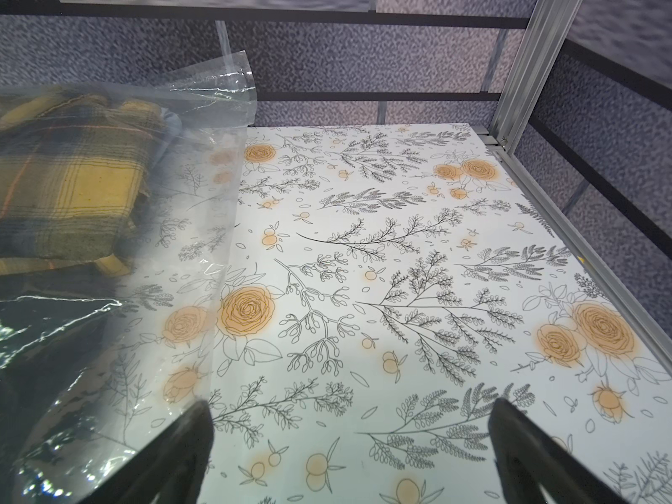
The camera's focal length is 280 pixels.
**What is the current distance between the fingertips and the yellow plaid folded shirt at (x=49, y=183)?**
Approximately 0.262 metres

